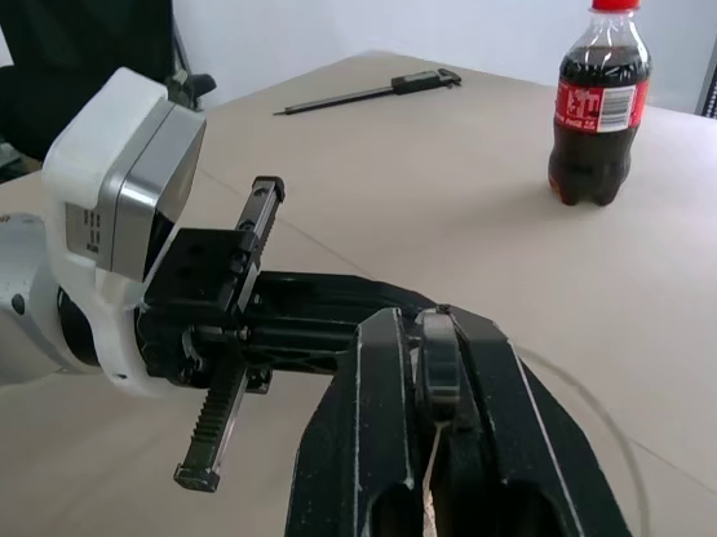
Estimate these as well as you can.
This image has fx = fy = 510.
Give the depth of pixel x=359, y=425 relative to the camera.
Pixel x=359, y=425 sits about 2.5 in away.
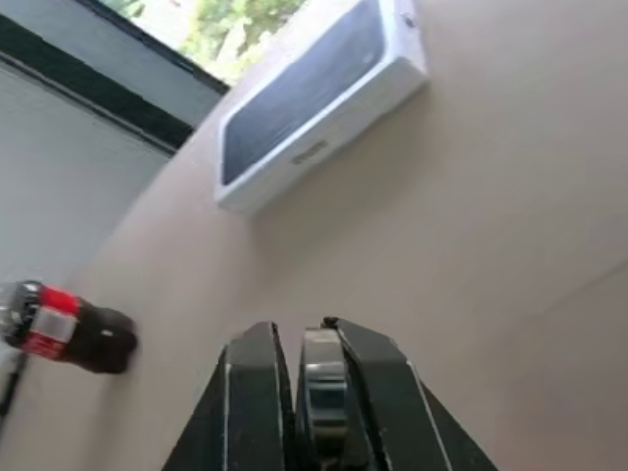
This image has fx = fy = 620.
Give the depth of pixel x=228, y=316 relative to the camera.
Pixel x=228, y=316 sits about 16.4 in away.
